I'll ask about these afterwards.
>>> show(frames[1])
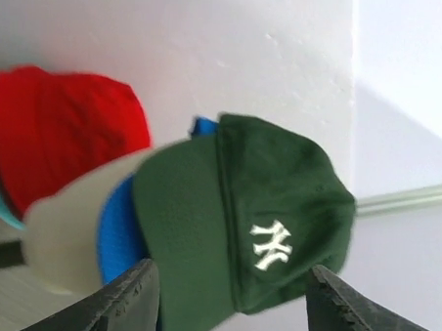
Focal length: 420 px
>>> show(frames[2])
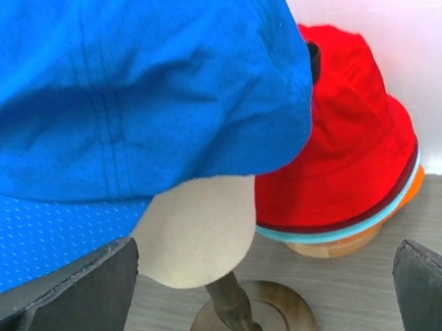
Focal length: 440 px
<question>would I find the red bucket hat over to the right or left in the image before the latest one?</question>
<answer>Left</answer>
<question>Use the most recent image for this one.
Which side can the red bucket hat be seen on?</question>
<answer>Right</answer>
